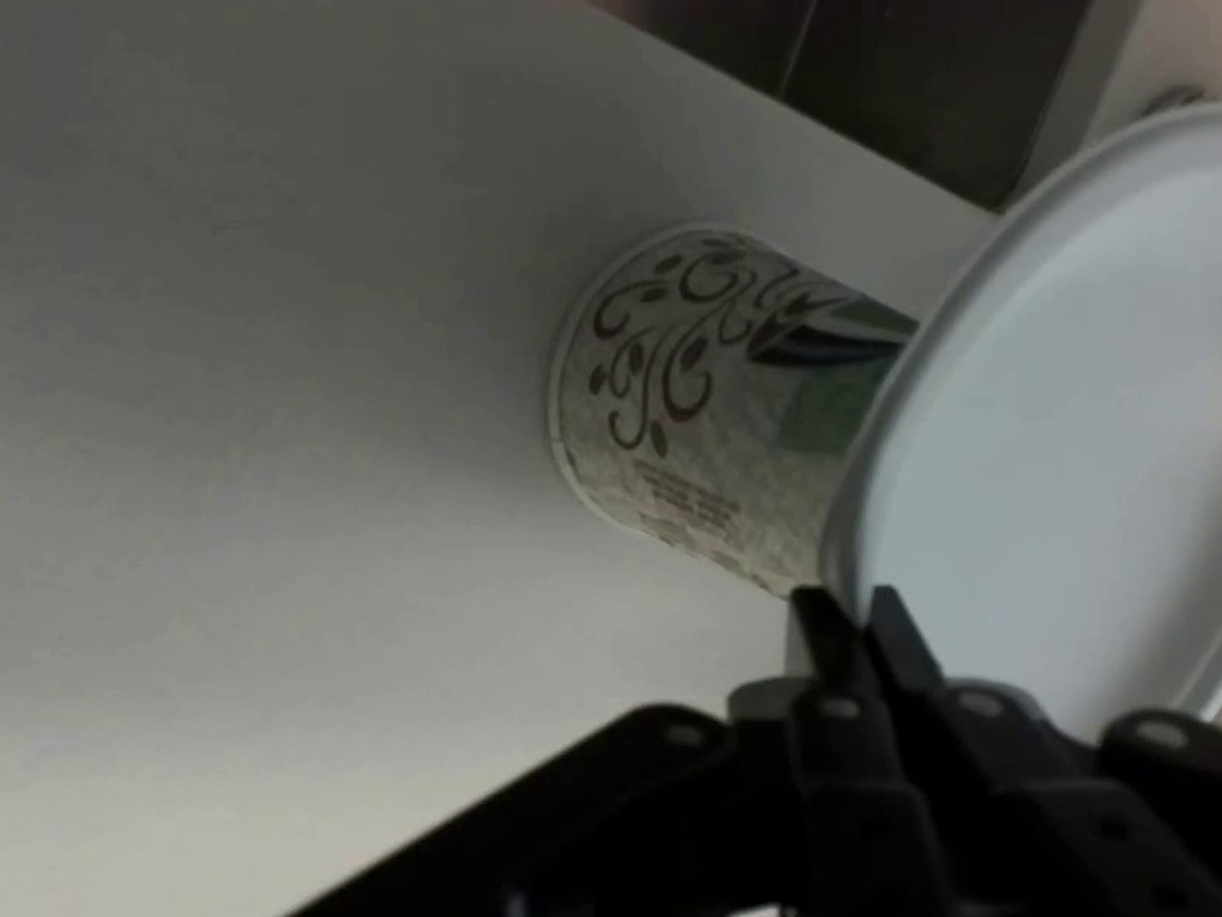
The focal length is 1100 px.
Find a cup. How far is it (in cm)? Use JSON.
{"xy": [723, 358], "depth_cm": 23.3}
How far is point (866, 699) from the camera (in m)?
0.13
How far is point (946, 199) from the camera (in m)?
0.32
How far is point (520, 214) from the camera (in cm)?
25.8
